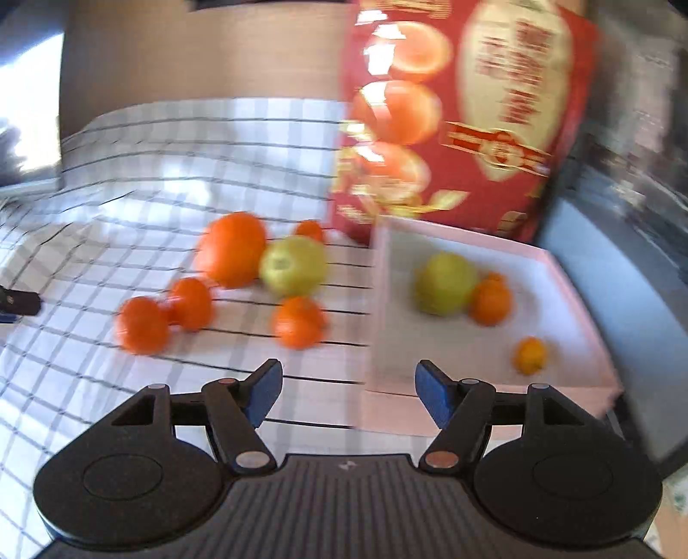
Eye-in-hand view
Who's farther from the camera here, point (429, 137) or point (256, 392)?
Point (429, 137).
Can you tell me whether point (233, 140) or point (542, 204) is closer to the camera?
Point (542, 204).
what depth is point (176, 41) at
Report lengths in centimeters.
Around 29.3 cm.
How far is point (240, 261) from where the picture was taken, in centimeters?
Around 27.3 cm.
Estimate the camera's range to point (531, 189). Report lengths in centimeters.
Around 28.8 cm.
